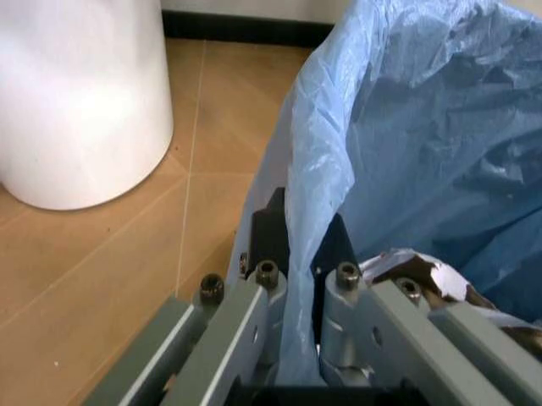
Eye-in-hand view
The camera is separated from the point at (197, 139) by 25.1 in.
From where the picture was taken, the point at (100, 80) is about 15.8 in away.
Of the point at (433, 218) and the point at (192, 90), nearest the camera position is the point at (433, 218).
The point at (303, 29) has a depth from the camera of 34.8 in.
The point at (76, 64) sits 14.6 in from the camera.
The point at (484, 56) is at a depth of 5.6 in.
